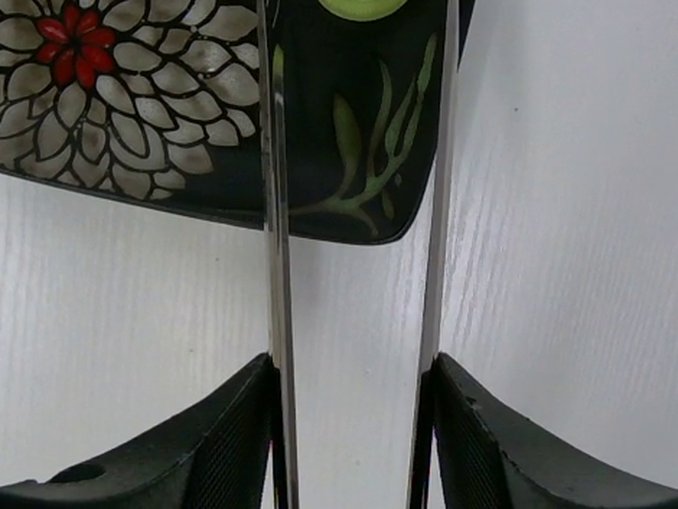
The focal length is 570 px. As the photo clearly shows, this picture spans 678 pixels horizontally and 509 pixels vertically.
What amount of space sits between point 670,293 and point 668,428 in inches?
2.72

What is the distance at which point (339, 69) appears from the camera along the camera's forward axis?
8.84 inches

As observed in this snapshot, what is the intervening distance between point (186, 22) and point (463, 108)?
0.115 meters

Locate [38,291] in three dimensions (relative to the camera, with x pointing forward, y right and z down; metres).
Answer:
(0.240, -0.126, 0.016)

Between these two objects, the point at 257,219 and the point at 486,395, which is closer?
the point at 486,395

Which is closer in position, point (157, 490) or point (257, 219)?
point (157, 490)

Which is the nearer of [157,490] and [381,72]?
[157,490]

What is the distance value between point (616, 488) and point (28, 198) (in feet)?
0.784

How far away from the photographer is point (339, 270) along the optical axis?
246 mm

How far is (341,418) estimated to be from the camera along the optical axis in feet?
0.838

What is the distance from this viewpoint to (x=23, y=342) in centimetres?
24.3

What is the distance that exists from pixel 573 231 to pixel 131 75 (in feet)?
0.639

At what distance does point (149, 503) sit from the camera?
2.38 inches

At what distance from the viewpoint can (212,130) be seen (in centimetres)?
22.6

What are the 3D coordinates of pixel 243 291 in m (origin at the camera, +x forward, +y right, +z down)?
(0.245, -0.041, 0.016)

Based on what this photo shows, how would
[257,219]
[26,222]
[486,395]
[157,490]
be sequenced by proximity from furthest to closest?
1. [26,222]
2. [257,219]
3. [486,395]
4. [157,490]

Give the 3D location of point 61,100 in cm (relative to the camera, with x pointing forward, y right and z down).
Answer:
(21.9, -10.4, -5.8)

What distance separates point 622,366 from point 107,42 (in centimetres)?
26.2

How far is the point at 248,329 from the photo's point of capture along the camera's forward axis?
0.248 m

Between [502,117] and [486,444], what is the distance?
18.4 cm

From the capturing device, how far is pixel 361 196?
8.68 inches

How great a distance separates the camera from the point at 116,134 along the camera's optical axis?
221 mm

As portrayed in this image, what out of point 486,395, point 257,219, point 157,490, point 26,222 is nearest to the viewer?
point 157,490
